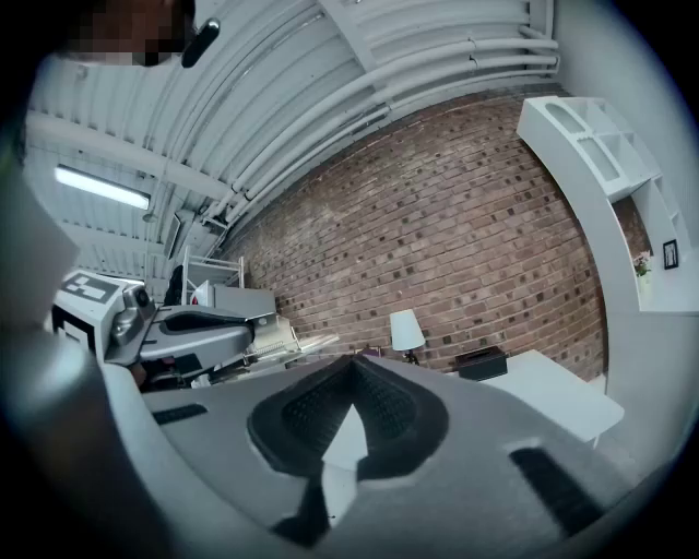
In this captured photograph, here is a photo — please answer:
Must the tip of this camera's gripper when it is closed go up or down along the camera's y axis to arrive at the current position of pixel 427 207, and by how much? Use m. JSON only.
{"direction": "up", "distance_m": 0.441}

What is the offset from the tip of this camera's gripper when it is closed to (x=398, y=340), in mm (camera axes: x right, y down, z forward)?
(225, 249, 606)

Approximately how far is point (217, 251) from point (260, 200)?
50.48 inches

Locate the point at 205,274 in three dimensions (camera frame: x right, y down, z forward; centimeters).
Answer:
(-159.2, 0.1, 147.4)

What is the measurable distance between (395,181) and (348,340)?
107.8 centimetres

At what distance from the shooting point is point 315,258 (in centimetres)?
123.1

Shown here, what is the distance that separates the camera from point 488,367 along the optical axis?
1.632ft

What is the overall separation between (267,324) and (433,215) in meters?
0.971

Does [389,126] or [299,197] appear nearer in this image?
[389,126]

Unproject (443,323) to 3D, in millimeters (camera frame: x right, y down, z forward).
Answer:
(480, 254, 765)

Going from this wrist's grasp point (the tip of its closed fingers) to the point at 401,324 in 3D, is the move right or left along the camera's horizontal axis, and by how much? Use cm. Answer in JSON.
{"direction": "right", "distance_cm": 23.9}

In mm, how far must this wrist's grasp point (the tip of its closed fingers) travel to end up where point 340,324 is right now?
990

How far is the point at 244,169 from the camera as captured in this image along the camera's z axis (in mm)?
1510

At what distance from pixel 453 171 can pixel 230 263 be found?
210.6cm

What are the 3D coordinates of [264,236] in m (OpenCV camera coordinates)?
(-0.923, -0.411, 1.636)

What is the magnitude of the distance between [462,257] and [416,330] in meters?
0.447

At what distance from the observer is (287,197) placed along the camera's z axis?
1535 millimetres

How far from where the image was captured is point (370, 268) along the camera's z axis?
1003 millimetres

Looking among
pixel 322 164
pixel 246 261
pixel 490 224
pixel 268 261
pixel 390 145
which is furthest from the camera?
pixel 246 261

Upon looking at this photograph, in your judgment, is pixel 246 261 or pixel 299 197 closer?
pixel 299 197

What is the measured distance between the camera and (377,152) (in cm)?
108.5

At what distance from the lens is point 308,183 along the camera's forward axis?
1402 mm

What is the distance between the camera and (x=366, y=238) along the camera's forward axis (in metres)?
1.042

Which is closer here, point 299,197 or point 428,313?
point 428,313

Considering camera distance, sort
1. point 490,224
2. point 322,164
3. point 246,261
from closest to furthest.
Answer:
point 490,224, point 322,164, point 246,261

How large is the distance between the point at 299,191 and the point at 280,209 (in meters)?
0.292

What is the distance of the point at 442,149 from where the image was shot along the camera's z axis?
2.776 feet
